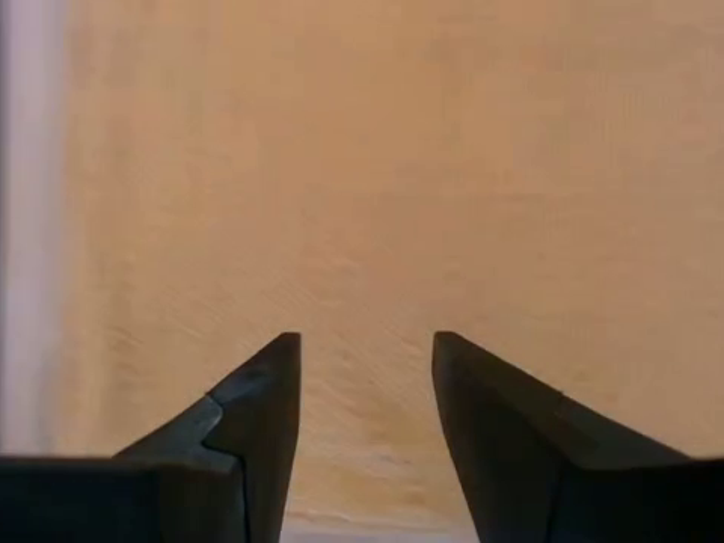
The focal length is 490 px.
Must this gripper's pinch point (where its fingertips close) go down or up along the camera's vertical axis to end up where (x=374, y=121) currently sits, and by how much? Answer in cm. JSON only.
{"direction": "up", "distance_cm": 6.5}

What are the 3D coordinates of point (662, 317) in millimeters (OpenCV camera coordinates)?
(88, 13, 150)

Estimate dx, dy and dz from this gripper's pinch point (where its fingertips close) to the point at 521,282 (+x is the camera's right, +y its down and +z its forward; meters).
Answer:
(0.045, -0.015, 0.042)

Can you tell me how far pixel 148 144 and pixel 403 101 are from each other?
8.3 centimetres

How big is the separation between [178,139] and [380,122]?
0.213ft

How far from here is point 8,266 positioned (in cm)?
15.4

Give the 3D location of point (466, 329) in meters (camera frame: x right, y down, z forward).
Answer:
(0.031, 0.017, 0.151)

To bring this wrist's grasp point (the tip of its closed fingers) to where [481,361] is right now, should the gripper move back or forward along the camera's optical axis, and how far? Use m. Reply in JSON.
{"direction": "back", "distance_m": 0.022}

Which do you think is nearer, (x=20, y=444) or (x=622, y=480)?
(x=622, y=480)

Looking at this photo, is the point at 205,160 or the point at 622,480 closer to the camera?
the point at 622,480

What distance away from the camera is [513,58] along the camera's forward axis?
15.4 cm

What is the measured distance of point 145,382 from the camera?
0.152 m

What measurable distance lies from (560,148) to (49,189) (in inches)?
6.44

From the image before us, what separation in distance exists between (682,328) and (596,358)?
2.6 cm

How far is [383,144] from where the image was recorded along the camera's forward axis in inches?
6.04

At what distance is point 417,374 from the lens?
5.94 inches

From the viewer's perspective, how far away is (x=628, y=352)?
5.91 inches

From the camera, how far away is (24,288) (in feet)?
0.503

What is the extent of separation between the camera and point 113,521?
0.035m

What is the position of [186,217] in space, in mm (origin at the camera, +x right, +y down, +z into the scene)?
(-56, -17, 154)

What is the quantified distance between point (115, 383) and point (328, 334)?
2.78 inches

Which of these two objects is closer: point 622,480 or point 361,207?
point 622,480

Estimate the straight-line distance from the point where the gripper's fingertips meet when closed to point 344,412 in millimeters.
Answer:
48

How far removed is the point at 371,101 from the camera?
15.4cm

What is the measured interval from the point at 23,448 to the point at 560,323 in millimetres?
175
